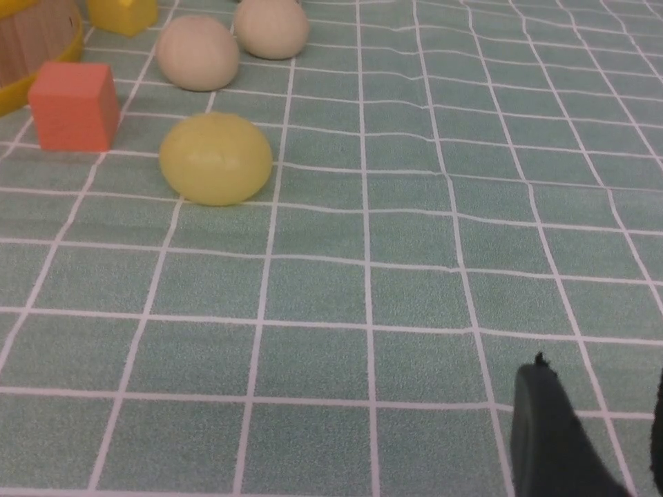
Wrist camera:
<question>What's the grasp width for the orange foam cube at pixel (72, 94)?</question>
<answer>1.8 inches</answer>
